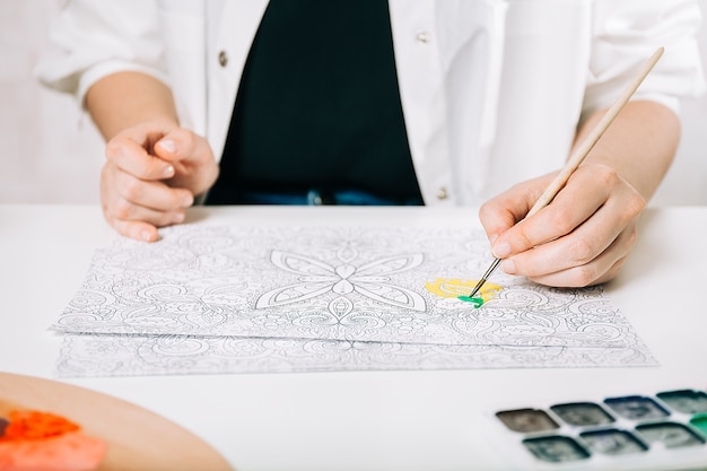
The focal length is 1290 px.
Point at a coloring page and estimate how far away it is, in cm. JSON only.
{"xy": [314, 357], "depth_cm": 63.2}
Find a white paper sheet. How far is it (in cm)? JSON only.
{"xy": [324, 305], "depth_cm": 68.8}
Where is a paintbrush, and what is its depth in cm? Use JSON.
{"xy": [579, 154], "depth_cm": 69.9}
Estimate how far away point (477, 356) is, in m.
0.637
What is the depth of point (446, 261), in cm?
76.2
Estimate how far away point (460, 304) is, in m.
0.693
